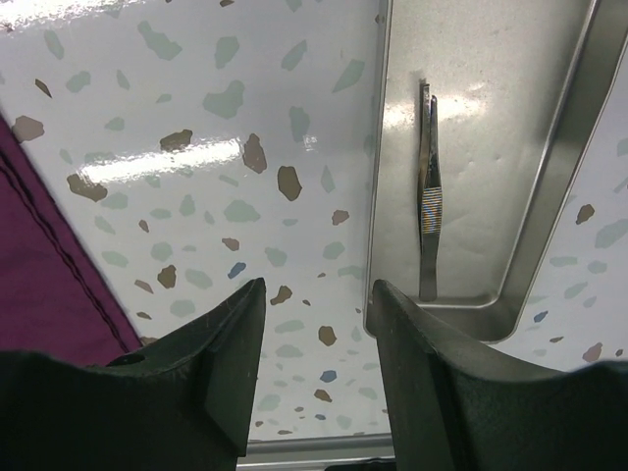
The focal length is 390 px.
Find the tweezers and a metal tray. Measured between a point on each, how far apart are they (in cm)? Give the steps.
Tweezers: at (428, 188), depth ≈ 19.4 cm
Metal tray: at (520, 73), depth ≈ 17.0 cm
Gap across the image ≈ 6.0 cm
Depth gap = 19.4 - 17.0 = 2.4 cm
Straight-line distance = √(gap across the image² + depth gap²) = √(6.0² + 2.4²) = 6.5 cm
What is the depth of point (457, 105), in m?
0.18
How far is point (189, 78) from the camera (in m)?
0.18
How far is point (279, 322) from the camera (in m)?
0.27
